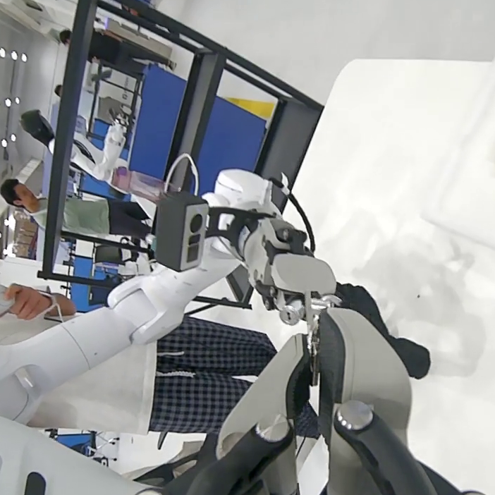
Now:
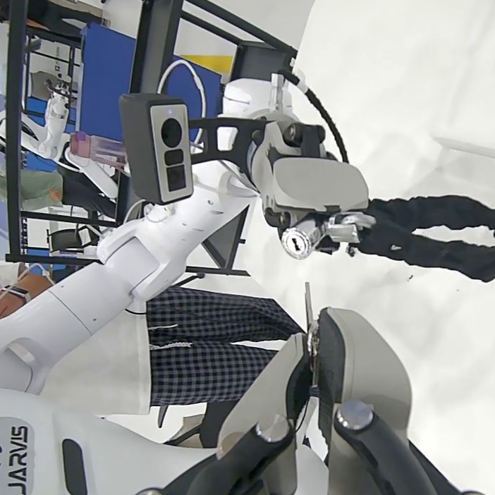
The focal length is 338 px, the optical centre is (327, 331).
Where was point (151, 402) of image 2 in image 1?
[149, 427]
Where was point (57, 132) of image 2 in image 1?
[112, 157]
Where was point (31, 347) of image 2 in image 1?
[35, 374]
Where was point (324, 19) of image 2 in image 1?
[346, 90]
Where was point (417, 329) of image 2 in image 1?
hidden
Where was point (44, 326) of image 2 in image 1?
[46, 353]
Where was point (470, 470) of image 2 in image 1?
out of view
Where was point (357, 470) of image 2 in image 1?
on the gripper
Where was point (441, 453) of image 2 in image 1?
out of view
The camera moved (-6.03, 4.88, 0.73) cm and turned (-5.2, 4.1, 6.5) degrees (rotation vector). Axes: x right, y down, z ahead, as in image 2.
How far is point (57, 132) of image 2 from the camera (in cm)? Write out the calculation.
Same point in image 1: (112, 157)
Lens distortion: too large to triangulate
Estimated depth ≈ 201.1 cm
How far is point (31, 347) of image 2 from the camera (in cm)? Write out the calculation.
Same point in image 1: (35, 374)
Lens distortion: too large to triangulate
Estimated depth ≈ 47.3 cm
